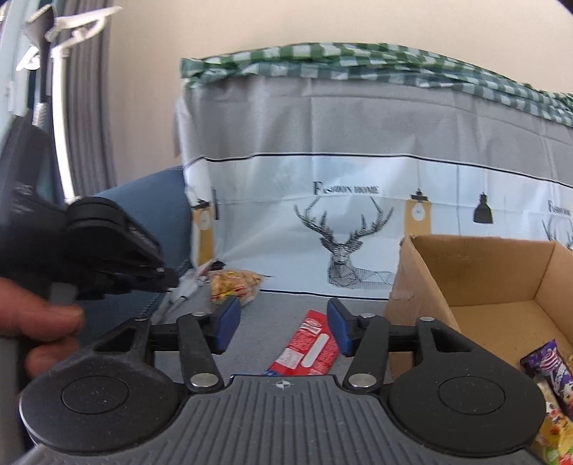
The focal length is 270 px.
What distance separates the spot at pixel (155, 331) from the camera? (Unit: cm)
Depth: 8.1cm.
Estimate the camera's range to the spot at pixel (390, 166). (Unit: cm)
Roughly 48.3cm.
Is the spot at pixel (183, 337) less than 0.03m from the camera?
no
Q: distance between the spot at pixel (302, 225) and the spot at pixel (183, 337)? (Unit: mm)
Close to 424mm.
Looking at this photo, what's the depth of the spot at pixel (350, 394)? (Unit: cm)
Roughly 5.2cm from the viewpoint.
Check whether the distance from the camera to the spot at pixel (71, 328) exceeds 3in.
yes
